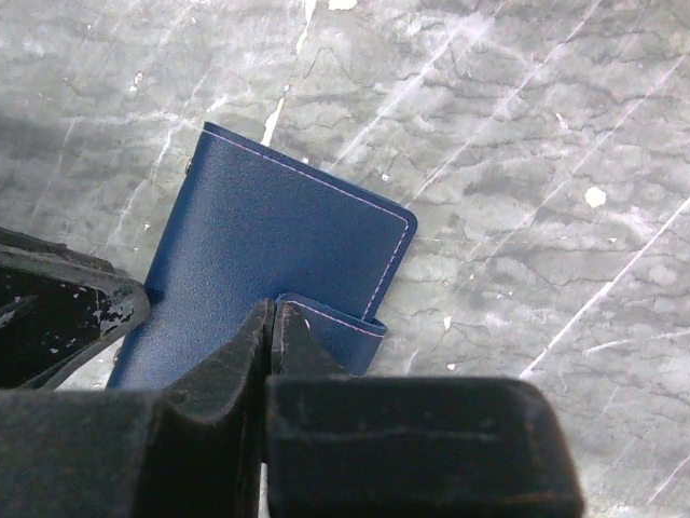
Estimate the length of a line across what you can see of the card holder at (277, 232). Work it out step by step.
Physical span: about 8.7 cm
Opposite edges: (156, 253), (383, 336)
Span in pixels = sqrt((383 - 156)^2 + (336 - 253)^2) = 242 px
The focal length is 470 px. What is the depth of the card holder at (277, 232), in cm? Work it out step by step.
Distance from the camera = focal length * physical span / span in pixels = 470 * 8.7 / 242 = 16.9 cm
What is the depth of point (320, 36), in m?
0.157
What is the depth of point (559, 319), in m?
0.174
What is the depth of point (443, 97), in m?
0.160
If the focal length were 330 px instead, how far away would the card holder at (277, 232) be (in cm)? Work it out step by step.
Distance from the camera = focal length * physical span / span in pixels = 330 * 8.7 / 242 = 11.9 cm
